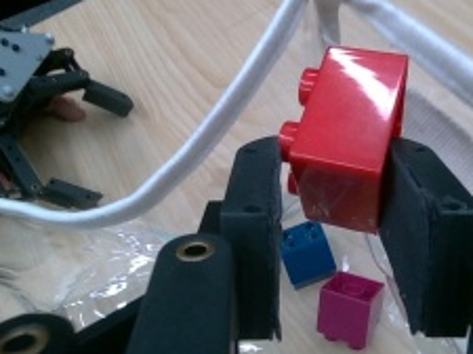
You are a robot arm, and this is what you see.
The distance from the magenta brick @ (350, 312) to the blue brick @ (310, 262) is 4.1 cm.
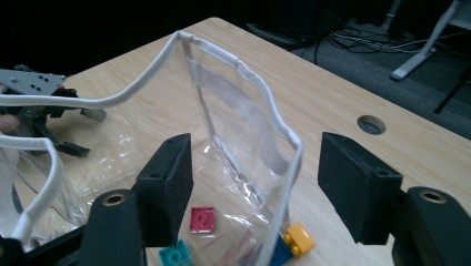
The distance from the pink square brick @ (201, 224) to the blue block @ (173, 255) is 5.0 cm.
